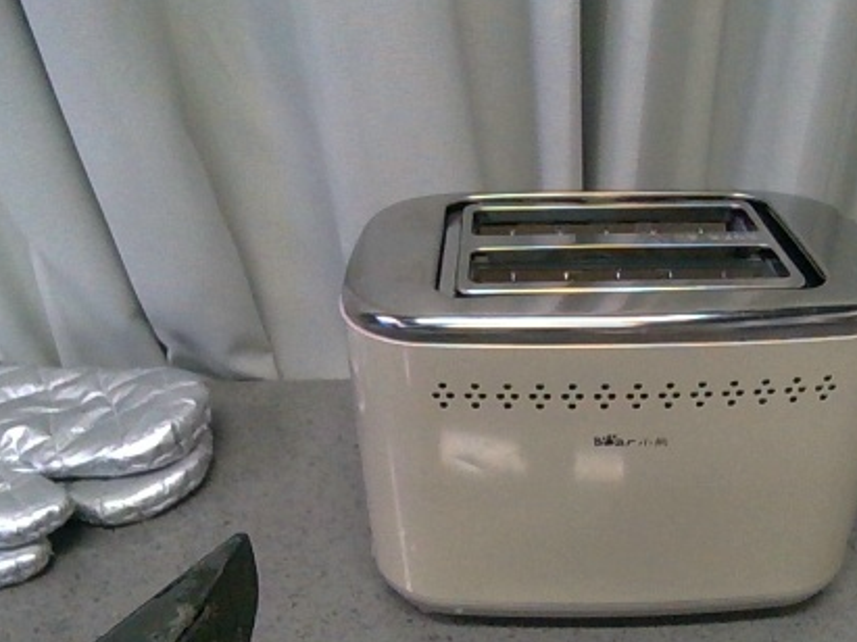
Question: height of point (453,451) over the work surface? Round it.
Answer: 12 cm

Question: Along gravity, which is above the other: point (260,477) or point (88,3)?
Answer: Point (88,3)

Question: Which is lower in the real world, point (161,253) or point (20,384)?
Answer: Point (20,384)

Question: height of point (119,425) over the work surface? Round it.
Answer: 4 cm

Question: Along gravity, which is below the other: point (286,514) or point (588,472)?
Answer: Point (286,514)

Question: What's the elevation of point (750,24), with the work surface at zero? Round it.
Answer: 25 cm

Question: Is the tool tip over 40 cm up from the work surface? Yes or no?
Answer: No

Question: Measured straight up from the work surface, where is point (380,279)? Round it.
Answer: 18 cm

